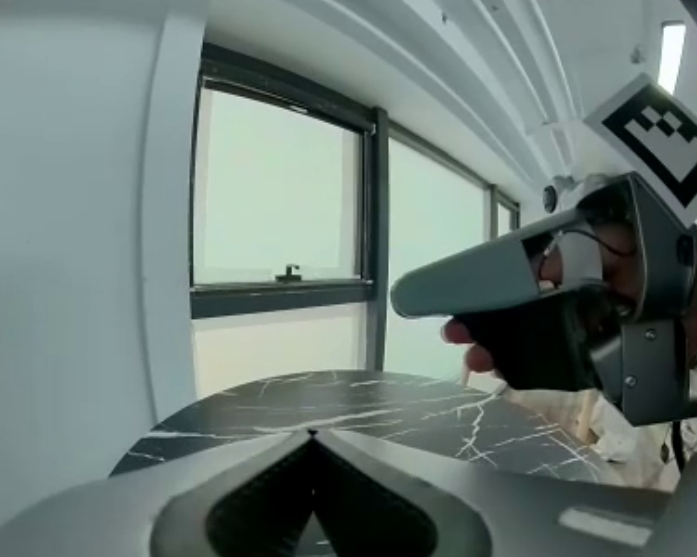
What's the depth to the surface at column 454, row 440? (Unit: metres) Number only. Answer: 0.447
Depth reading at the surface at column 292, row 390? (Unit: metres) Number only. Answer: 0.625
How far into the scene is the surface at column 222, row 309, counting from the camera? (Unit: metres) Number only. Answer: 0.851
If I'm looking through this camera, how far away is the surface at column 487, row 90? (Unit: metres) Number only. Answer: 1.432
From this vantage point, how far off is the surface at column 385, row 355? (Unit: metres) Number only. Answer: 1.485
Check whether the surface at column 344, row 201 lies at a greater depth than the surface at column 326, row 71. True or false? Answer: true
